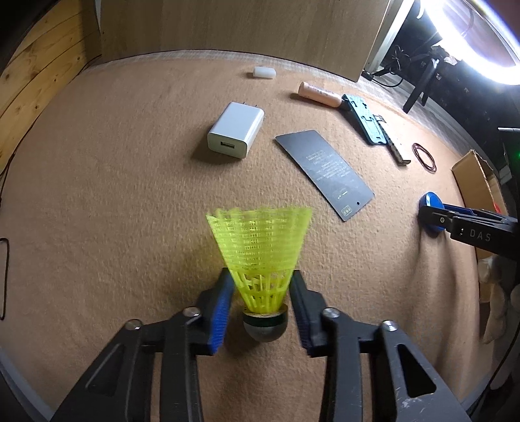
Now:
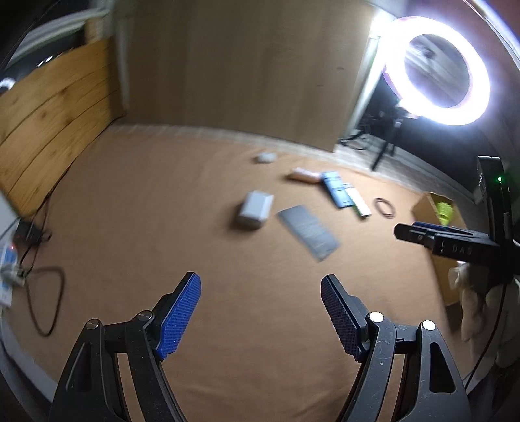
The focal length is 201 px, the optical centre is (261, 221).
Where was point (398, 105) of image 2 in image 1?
[435, 44]
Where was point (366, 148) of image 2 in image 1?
[396, 86]
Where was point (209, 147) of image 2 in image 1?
[188, 66]
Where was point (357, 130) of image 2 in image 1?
[383, 68]
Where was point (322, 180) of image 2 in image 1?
[345, 104]
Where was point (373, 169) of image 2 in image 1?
[405, 111]
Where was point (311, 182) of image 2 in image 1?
[329, 105]
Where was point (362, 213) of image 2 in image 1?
[401, 157]
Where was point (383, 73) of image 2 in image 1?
[416, 8]
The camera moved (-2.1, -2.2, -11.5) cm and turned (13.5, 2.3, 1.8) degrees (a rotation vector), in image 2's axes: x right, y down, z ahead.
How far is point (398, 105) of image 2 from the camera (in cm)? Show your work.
Match in image 1: (435, 44)
Lens distortion: too large to triangulate
Depth ≈ 35.5 cm
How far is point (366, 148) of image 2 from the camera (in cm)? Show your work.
Match in image 1: (396, 86)
Lens distortion: too large to triangulate
Depth ≈ 51.5 cm
